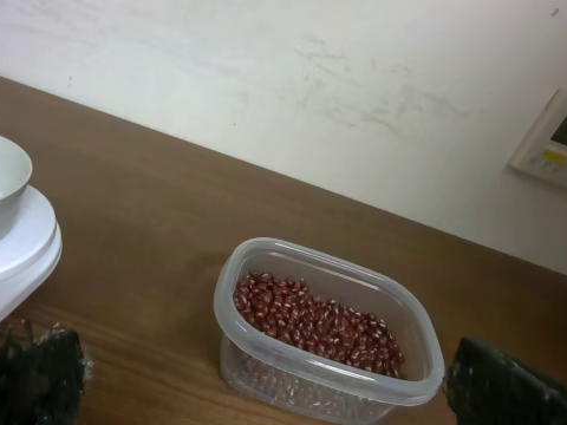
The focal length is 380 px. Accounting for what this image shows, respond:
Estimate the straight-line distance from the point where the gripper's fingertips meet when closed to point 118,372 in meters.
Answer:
0.205

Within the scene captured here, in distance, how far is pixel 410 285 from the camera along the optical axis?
18.78 inches

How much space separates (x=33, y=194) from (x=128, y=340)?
0.146 metres

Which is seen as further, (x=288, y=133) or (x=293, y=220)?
(x=288, y=133)

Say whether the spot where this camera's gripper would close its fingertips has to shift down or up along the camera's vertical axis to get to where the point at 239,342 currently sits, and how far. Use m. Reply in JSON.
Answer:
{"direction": "down", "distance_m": 0.042}

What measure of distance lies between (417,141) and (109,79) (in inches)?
18.97

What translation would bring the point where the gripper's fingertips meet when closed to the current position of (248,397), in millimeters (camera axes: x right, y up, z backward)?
(-22, -97, -178)

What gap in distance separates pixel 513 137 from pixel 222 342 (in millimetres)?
533

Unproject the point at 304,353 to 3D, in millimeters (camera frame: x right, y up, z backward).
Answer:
(12, -83, -226)

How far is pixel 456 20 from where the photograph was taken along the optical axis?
51.2cm

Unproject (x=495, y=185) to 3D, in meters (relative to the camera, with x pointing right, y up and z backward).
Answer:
(0.336, 0.042, -0.615)

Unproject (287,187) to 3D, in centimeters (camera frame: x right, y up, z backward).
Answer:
(0.6, 3.9, -59.4)

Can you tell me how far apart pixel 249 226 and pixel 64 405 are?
0.380 m

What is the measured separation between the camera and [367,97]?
566mm

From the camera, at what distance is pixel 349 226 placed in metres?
0.555

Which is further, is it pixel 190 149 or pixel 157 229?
pixel 190 149

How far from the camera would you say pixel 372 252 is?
1.685 feet

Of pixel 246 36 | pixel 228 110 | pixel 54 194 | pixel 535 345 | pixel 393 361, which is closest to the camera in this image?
pixel 393 361

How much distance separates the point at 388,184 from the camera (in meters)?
0.628

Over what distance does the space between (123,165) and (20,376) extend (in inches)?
17.66

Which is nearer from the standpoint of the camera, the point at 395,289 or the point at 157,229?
the point at 395,289

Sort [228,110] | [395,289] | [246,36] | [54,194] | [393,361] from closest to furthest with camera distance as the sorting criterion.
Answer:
[393,361] → [395,289] → [54,194] → [246,36] → [228,110]

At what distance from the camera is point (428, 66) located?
0.541 meters

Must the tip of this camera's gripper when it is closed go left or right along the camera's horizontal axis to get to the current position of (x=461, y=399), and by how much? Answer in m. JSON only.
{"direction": "right", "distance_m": 0.045}

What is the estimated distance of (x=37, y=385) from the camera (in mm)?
74

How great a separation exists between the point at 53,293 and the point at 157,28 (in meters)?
0.412

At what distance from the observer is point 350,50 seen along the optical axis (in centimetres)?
53.8
